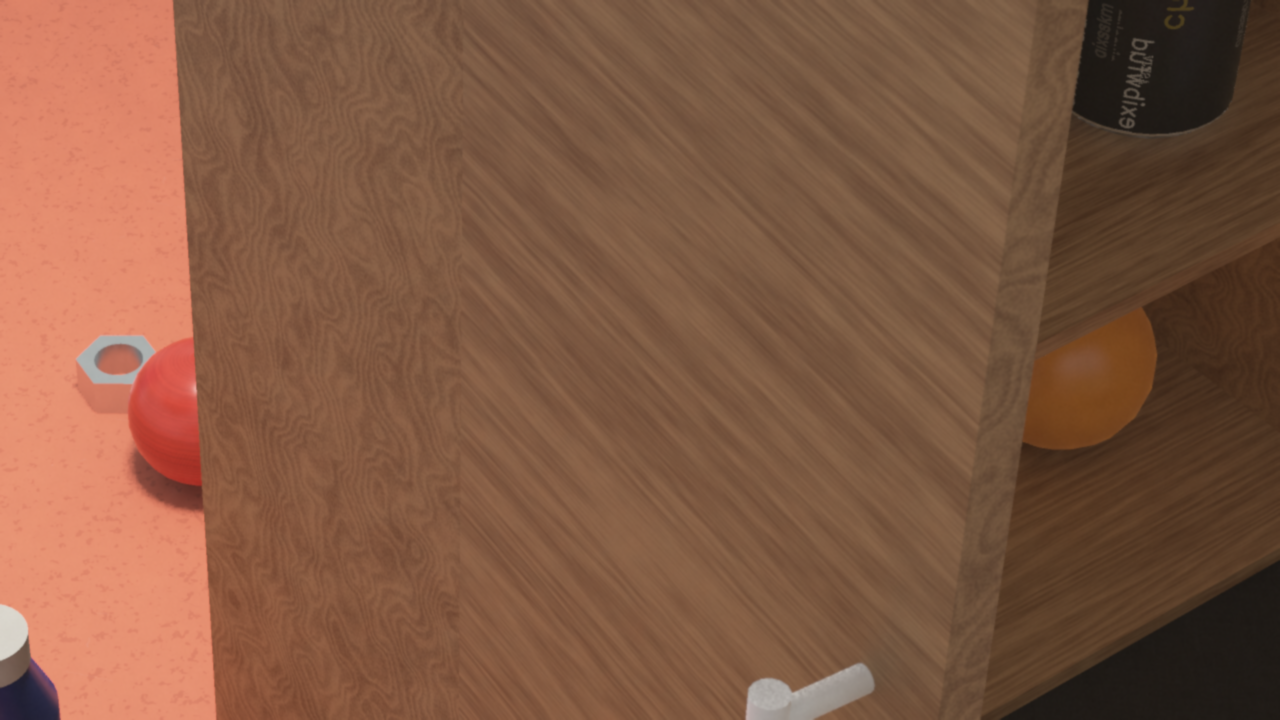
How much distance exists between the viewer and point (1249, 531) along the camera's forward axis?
4.640 feet

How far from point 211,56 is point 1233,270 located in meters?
0.533

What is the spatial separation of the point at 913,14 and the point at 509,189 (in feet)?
0.746

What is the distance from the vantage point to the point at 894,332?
2.574 feet

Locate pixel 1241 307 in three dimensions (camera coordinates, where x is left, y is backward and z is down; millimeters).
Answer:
(-258, -1452, -23)

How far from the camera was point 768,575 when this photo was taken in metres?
0.881

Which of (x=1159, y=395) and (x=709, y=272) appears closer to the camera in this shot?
(x=709, y=272)

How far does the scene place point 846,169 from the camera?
2.554 ft

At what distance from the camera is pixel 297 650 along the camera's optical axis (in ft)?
4.010

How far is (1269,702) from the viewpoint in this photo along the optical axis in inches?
53.13

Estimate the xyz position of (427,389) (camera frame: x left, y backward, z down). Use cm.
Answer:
(6.6, -105.5, 0.9)

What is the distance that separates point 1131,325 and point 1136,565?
0.330 ft

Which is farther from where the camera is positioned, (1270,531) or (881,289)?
(1270,531)

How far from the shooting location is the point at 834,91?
771 millimetres

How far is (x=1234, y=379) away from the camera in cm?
147.4

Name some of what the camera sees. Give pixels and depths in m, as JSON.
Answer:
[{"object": "nut", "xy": [110, 363], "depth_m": 1.470}]

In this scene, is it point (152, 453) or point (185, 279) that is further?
point (185, 279)

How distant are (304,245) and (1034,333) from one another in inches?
15.17
